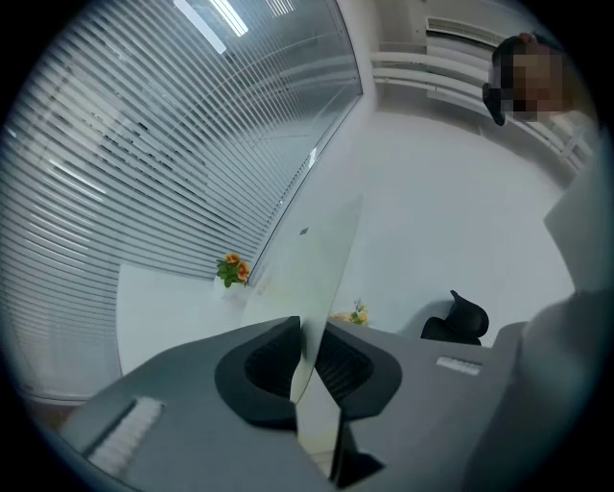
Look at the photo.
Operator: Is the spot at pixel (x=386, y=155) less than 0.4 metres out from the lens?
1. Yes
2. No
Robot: 2
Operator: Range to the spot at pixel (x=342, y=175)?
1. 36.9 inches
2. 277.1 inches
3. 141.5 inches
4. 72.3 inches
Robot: 1
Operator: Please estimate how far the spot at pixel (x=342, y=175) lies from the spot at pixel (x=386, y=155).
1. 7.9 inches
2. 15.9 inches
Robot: 2
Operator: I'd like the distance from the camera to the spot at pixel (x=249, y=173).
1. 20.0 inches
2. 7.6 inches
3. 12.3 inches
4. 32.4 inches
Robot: 1
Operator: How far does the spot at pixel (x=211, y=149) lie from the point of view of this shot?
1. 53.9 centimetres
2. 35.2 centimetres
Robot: 2
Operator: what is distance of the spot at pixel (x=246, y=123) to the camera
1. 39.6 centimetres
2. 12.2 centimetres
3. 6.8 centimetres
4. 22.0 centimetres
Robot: 1
